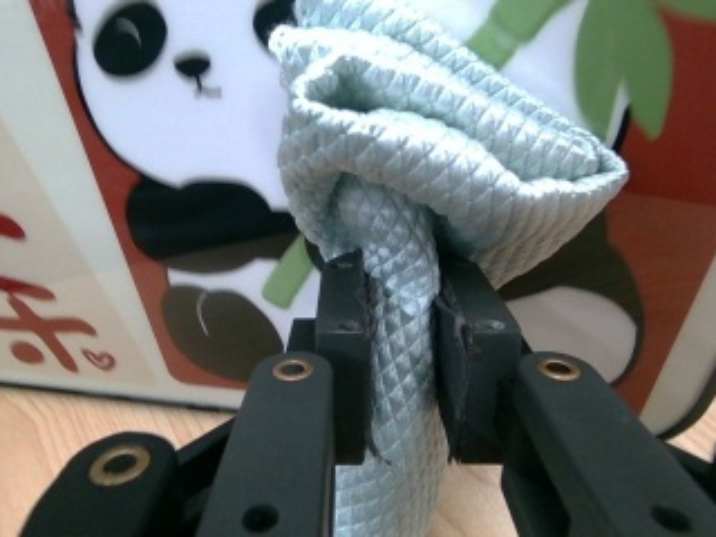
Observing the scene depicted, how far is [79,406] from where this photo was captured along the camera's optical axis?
0.622 feet

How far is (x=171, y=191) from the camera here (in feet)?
0.37

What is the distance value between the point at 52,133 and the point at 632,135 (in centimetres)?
11.8

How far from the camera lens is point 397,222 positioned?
8.3cm

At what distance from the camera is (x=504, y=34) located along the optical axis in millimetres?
77

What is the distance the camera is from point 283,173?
0.284 feet

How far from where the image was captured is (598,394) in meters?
0.06

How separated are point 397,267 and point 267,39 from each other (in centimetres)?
4.2

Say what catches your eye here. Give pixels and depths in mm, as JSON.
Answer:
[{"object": "bunched pale blue bumpy cloth", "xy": [421, 144], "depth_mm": 72}]

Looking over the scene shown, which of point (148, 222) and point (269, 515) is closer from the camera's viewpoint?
point (269, 515)

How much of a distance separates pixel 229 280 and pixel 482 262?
0.07 metres

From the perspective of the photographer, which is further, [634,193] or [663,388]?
[663,388]

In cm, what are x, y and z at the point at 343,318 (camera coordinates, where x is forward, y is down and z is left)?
(7.3, 0.8, 0.2)

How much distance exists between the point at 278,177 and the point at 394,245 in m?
0.03

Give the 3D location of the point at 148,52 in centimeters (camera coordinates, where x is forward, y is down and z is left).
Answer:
(9.2, -4.1, 4.0)

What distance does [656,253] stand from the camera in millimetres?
104

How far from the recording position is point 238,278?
12.7cm

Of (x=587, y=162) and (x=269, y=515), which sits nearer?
(x=269, y=515)
